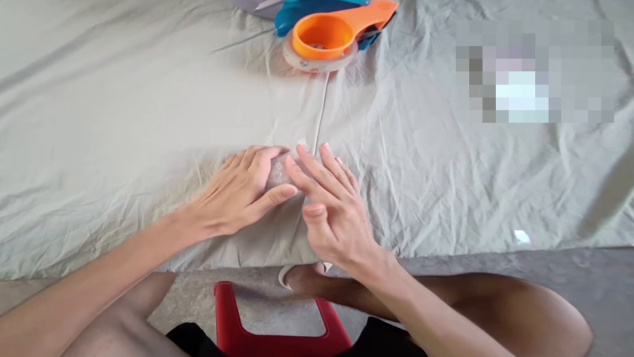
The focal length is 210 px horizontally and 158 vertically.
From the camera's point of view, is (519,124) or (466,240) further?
(519,124)

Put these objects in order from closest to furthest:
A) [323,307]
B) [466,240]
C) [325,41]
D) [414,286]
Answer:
[414,286]
[325,41]
[466,240]
[323,307]

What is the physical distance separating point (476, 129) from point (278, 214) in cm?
34.8

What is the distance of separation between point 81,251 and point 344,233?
0.312m

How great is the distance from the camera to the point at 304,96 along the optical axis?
0.316 meters

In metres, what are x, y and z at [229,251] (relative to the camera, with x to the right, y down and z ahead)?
(-0.108, 0.124, 0.252)

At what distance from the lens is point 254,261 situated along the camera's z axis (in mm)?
263

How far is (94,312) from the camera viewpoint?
137 mm

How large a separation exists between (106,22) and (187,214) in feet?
1.295

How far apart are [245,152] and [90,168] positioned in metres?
0.213

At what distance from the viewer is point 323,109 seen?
32.5cm

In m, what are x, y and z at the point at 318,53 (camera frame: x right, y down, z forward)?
(0.001, -0.219, 0.285)

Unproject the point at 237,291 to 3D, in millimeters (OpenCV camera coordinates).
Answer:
(-270, 521, 703)

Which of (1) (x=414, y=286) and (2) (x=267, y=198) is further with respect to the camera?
(1) (x=414, y=286)

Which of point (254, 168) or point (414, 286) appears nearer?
point (254, 168)

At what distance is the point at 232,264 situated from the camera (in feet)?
0.836

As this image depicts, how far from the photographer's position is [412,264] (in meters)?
0.986

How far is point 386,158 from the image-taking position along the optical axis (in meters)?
0.352

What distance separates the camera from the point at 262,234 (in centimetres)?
27.1

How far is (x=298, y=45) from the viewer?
27.5 cm

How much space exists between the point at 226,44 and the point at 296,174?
29.3 cm

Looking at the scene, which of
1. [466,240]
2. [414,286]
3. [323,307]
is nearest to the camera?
[414,286]

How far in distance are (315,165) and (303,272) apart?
2.004ft
